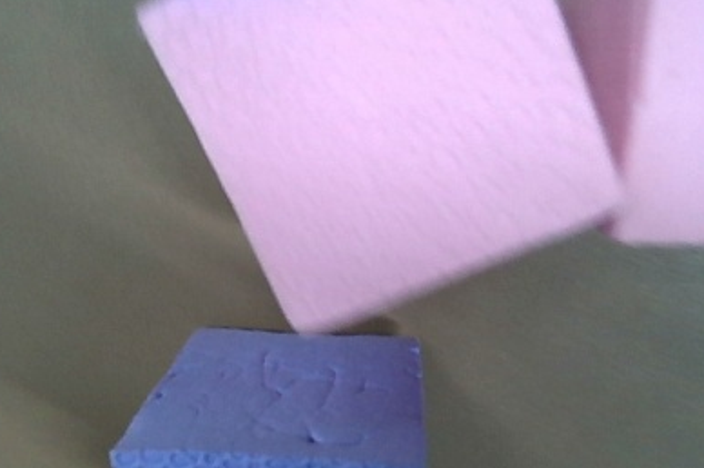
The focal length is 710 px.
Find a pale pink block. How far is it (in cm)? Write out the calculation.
Location: (376, 77)
Opposite edges: (223, 184), (560, 14)
Span in pixels = √((560 - 223)² + (184 - 14)²) = 377 px
True span ≈ 5.8 cm
Distance from the camera = focal length × true span / span in pixels = 710 × 5.8 / 377 = 10.9 cm
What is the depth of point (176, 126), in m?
0.18
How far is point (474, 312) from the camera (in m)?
0.19
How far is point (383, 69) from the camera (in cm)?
10.9
